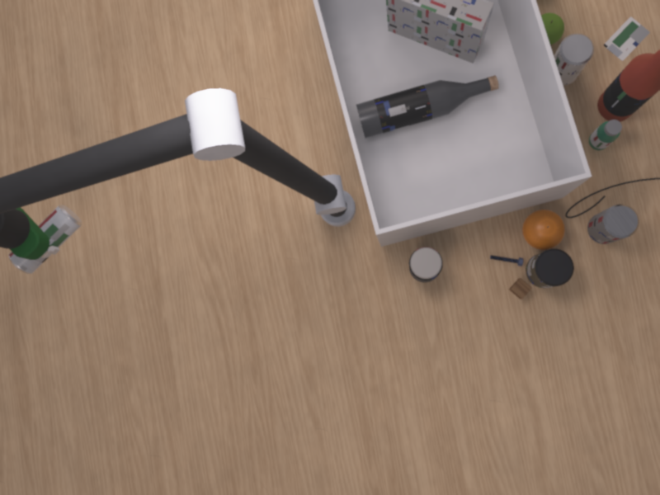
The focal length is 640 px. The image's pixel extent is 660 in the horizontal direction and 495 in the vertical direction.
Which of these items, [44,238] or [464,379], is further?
[464,379]

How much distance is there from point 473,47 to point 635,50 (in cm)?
36.0

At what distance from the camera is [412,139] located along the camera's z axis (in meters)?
1.413

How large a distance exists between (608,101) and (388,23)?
490 millimetres

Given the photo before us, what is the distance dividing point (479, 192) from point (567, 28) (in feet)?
1.346

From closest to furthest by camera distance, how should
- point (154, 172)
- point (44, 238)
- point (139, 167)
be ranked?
point (139, 167), point (44, 238), point (154, 172)

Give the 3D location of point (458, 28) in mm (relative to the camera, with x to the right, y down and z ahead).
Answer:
(257, -439, 1281)

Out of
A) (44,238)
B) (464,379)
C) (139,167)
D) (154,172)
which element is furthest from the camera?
(154,172)

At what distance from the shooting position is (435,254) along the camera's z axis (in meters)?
1.260

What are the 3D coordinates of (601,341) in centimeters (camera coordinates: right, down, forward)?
(56.4, 19.6, 132.5)

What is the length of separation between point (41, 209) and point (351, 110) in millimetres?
765

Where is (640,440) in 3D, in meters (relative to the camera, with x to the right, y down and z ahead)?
(0.631, 0.391, 1.297)

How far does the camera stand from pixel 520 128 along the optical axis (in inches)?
54.56

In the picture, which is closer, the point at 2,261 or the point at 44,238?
the point at 44,238

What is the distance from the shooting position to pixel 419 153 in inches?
55.41

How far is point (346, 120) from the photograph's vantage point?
1.212 m

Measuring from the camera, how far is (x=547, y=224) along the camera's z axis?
1287mm

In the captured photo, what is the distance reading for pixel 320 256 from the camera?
1.415 metres

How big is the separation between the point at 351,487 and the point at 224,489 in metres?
0.278

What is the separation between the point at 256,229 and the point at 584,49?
0.776 m

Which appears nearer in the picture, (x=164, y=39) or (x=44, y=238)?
(x=44, y=238)

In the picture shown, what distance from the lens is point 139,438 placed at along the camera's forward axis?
1.425 m

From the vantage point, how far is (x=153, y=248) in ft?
4.805
